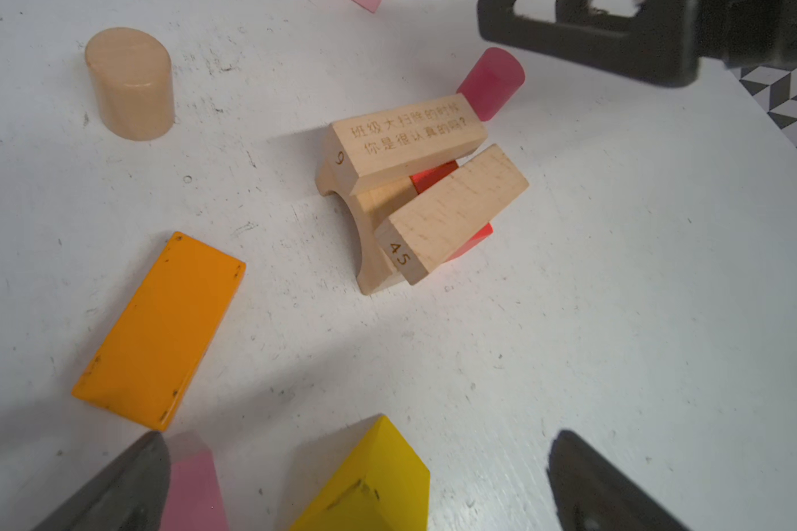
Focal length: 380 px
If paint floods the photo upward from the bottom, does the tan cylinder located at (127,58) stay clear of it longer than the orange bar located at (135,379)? Yes
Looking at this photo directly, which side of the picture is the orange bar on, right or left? Left
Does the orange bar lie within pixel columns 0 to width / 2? Yes
